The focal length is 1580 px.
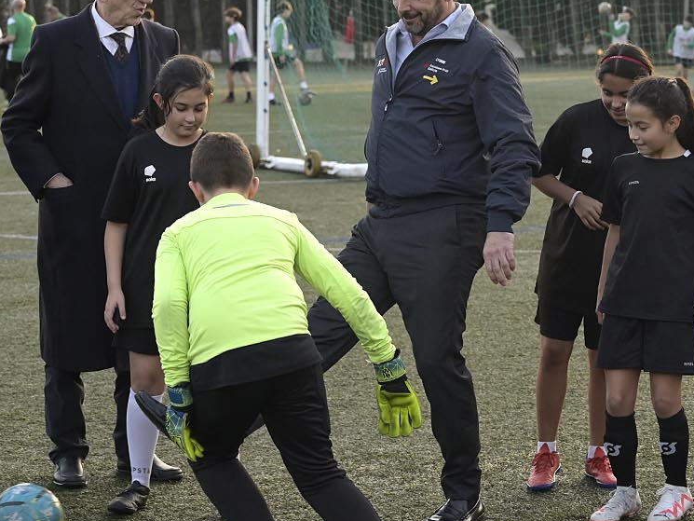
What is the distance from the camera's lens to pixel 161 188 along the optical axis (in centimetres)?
568

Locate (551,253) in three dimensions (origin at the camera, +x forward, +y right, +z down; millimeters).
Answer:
(5923, 770, -25)

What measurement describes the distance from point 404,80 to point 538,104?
2219cm

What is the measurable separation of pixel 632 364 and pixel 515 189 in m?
0.73

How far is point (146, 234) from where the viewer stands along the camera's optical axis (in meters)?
5.75

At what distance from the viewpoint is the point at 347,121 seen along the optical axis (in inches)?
951

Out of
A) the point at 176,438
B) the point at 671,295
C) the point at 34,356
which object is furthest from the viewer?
the point at 34,356

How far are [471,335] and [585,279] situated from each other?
2.77m

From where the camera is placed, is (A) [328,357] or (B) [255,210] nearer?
(B) [255,210]

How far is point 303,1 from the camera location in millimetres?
20781

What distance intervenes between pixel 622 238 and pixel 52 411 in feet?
7.48

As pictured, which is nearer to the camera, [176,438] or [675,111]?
[176,438]

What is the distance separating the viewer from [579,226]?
5829 mm

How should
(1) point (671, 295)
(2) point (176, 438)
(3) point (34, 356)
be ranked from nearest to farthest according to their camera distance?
(2) point (176, 438) → (1) point (671, 295) → (3) point (34, 356)

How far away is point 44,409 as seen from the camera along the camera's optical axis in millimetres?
7006

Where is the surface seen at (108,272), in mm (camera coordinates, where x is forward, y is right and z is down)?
(5771, -867, 43)

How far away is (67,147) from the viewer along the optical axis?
6.08 meters

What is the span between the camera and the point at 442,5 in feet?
17.5

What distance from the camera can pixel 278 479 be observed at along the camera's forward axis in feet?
19.8

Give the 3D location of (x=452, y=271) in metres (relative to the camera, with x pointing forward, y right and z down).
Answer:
(5.35, 0.36, 0.04)

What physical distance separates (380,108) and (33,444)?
2198mm

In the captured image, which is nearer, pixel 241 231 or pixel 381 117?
pixel 241 231

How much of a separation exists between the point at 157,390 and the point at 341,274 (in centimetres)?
168
